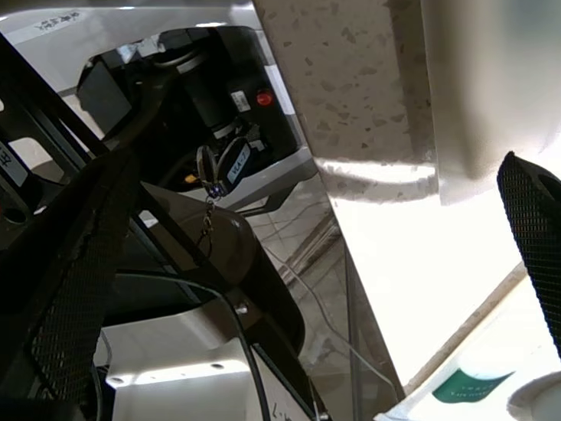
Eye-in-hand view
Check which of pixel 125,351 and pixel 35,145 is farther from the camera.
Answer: That would be pixel 125,351.
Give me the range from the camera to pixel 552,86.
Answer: Looks like 122 millimeters.
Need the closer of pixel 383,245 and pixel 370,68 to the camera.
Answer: Pixel 370,68 is closer.
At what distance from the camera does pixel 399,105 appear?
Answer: Roughly 130 millimeters.
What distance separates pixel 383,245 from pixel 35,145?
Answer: About 175 millimeters apart.
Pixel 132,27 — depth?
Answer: Somewhere near 776 millimeters.
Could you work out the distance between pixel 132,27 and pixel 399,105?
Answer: roughly 746 millimeters
